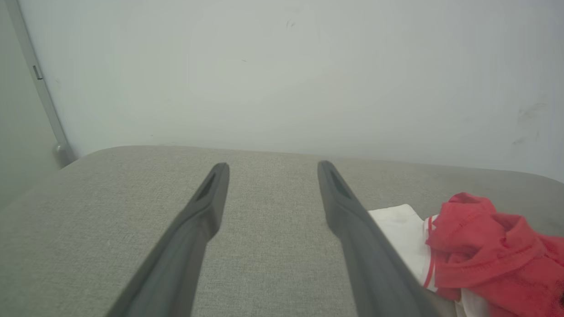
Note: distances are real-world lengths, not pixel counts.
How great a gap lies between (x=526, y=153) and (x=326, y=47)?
0.739 meters

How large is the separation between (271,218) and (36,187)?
1.187ft

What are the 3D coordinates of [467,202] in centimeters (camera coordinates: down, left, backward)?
(5.6, -23.7, -27.6)

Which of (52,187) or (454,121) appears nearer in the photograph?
(52,187)

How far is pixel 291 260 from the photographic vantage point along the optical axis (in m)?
0.242

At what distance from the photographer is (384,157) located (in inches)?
26.75

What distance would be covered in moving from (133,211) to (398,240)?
1.100 feet

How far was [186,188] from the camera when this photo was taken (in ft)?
1.095

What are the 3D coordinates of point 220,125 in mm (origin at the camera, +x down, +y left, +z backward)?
(-94, 177, -634)

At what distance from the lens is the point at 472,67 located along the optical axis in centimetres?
55.2

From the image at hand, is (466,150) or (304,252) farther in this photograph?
(466,150)

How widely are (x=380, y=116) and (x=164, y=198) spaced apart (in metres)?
0.563

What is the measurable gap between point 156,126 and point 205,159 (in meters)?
0.320

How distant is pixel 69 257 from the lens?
22.4 cm

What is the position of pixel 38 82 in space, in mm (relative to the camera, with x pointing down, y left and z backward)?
(-202, 648, -553)

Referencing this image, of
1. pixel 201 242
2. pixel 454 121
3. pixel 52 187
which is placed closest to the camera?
pixel 201 242

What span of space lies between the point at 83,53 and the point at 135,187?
474mm

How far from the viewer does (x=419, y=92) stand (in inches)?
23.00

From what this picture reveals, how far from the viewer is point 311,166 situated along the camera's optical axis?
1.396 feet

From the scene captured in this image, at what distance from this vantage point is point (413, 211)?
1.009ft

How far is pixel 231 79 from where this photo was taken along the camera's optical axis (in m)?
0.571

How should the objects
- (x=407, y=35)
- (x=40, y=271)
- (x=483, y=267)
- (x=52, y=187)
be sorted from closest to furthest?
(x=483, y=267)
(x=40, y=271)
(x=52, y=187)
(x=407, y=35)

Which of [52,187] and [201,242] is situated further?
[52,187]
